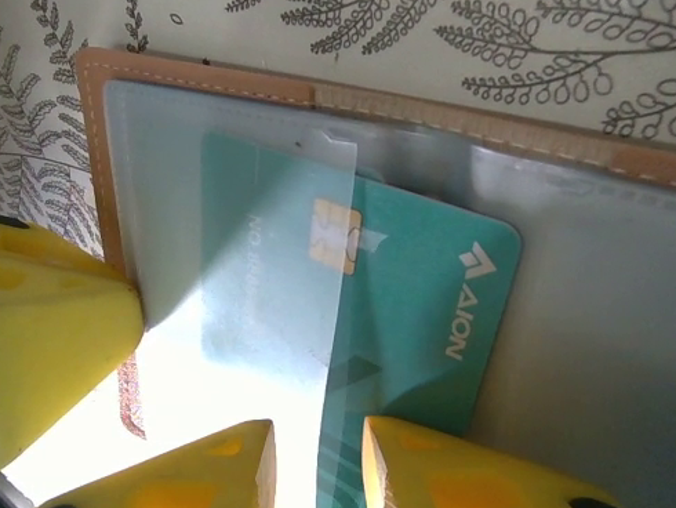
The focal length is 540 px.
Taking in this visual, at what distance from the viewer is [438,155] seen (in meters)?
0.07

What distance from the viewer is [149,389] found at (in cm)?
13.6

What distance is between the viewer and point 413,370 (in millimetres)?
88

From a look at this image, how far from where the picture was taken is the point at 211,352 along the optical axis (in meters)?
0.11

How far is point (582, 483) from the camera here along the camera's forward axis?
2.69 inches

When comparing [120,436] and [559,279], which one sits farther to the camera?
[120,436]

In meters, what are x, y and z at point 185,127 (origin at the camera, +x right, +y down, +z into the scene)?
(-0.028, -0.023, 0.096)

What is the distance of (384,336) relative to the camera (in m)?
0.09

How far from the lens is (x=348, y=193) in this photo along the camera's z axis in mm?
82

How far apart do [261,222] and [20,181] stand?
0.10 meters

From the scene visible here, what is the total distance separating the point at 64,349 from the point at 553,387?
8.9 cm

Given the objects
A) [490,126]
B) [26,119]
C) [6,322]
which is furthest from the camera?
[26,119]

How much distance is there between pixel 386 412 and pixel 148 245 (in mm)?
60

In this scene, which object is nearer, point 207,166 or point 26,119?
point 207,166

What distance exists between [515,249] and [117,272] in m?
0.09

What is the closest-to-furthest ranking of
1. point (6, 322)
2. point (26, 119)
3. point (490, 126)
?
point (490, 126) < point (6, 322) < point (26, 119)

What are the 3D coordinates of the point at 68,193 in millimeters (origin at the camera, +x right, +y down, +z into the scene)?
(-72, -16, 140)

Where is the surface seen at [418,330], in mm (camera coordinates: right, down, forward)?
(12, 12, 85)

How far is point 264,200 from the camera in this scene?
0.09 m

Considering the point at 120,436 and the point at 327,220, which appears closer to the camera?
the point at 327,220

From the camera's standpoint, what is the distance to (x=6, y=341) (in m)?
0.09

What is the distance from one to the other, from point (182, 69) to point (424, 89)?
4.6 centimetres

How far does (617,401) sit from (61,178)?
0.14 metres
